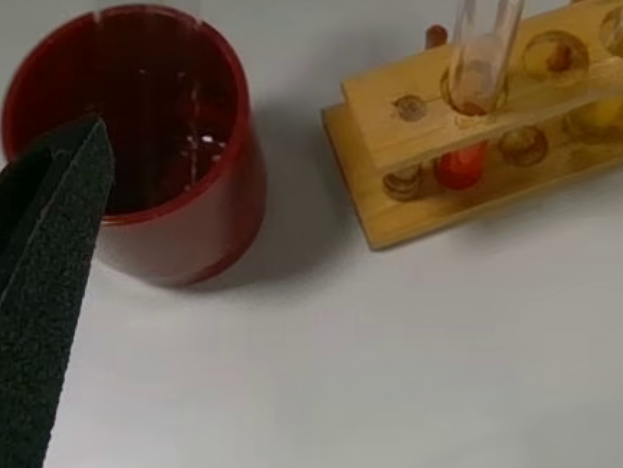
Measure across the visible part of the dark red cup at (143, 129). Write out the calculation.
Real size ≈ 10.8 cm
Endpoints: (53, 30), (249, 245)
Apparent size = √((249 − 53)² + (245 − 30)²) = 291 px
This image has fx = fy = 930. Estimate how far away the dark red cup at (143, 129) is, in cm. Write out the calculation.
Depth = focal length × real size / apparent size = 930 × 10.8 / 291 = 34.5 cm
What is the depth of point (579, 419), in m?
0.355
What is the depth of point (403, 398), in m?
0.358
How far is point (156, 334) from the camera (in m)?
0.369
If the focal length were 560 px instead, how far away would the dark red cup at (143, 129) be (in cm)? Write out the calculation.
Depth = focal length × real size / apparent size = 560 × 10.8 / 291 = 20.8 cm
